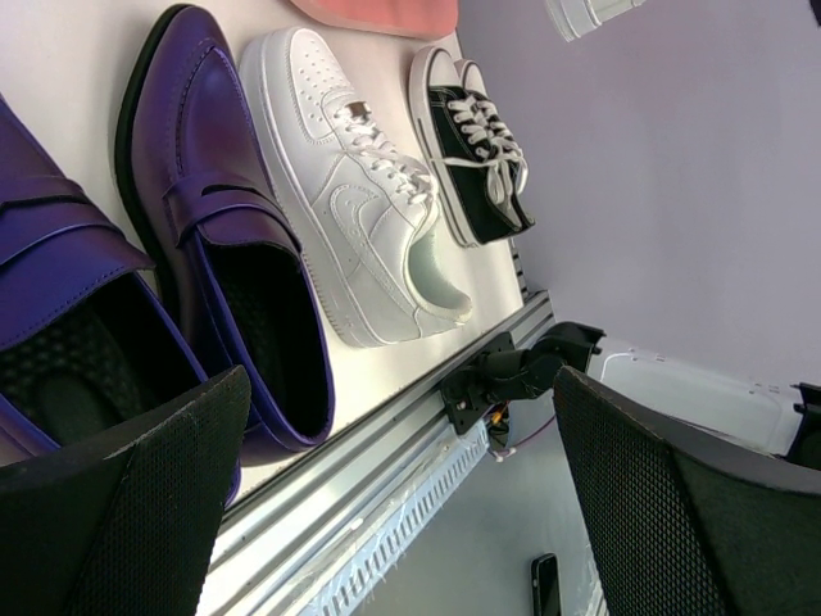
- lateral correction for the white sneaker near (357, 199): left
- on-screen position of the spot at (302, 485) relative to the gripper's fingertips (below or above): below
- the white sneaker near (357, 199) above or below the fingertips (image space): above
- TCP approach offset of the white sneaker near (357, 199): 0.239 m
